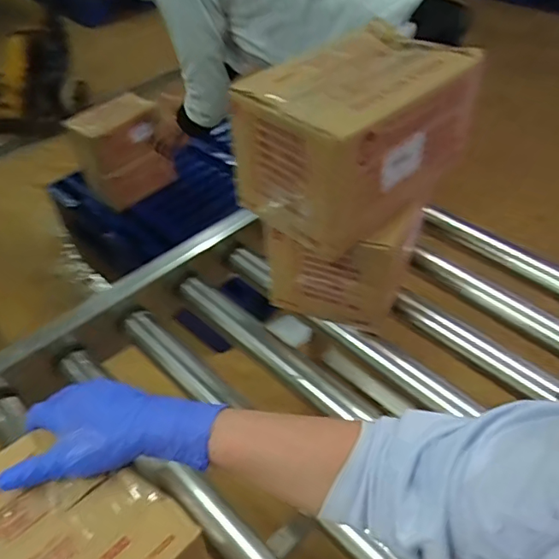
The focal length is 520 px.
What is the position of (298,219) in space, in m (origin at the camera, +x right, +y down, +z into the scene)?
(0.021, -0.067, 0.575)

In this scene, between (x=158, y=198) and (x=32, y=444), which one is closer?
(x=32, y=444)

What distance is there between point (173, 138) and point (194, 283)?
99.7 centimetres

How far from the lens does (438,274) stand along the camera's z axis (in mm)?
806

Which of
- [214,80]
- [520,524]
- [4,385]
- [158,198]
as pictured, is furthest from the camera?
[158,198]

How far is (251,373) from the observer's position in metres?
0.690

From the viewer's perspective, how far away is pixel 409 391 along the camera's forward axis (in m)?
0.664

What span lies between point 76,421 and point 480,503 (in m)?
0.293

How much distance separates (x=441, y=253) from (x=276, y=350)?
1.178 ft

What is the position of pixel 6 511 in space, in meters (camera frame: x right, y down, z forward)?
(-0.204, 0.174, 0.388)

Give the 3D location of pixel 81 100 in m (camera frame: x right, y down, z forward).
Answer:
(-0.979, -0.886, 2.565)

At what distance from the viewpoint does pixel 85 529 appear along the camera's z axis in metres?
0.379

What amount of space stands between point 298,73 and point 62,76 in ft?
7.627

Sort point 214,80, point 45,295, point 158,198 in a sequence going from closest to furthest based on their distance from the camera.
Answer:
point 214,80, point 158,198, point 45,295

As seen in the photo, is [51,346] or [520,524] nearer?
[520,524]

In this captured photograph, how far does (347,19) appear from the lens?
1.008 metres

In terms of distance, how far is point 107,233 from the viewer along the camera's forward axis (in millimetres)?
1794

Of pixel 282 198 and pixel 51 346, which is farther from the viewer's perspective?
pixel 51 346

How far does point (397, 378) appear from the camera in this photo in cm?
67.5

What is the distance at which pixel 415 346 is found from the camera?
746 millimetres

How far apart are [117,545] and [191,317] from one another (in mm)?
406

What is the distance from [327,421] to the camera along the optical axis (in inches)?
15.82

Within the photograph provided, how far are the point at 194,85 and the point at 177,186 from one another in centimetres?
79.1
